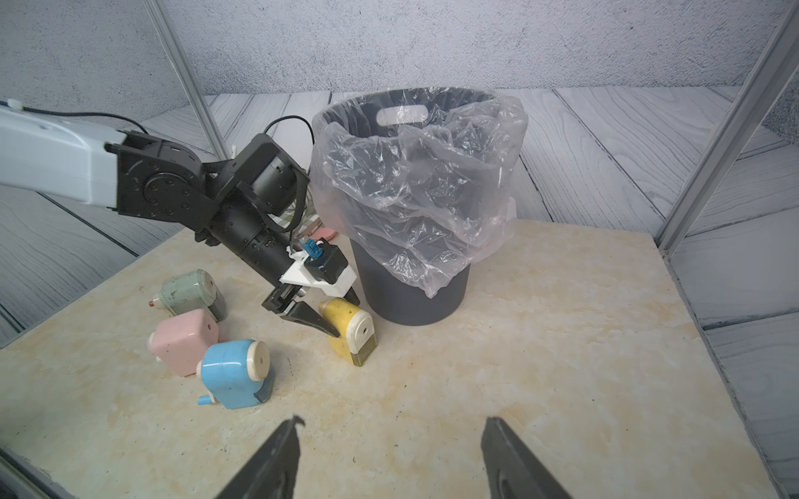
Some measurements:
Query: Relative to the hand, does the pink sharpener at pixel (183, 341) fall on the left or right?
Result: left
Query: What's the depth to the yellow sharpener at pixel (351, 329), in centimeters? No need to be exact. Say it as you would aloud.
Result: thirty-six centimetres
Query: How long is a straight line from the fingertips to the blue sharpener at pixel (233, 373), in centimeters? No need to be exact. Say it as you would aloud.
Result: thirty-two centimetres
